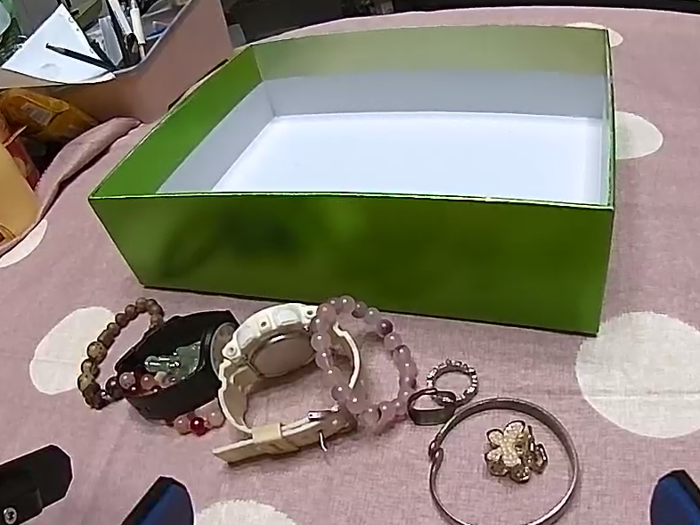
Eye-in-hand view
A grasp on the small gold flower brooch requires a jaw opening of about 2.3 centimetres.
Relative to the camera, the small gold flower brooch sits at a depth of 20.4 centimetres.
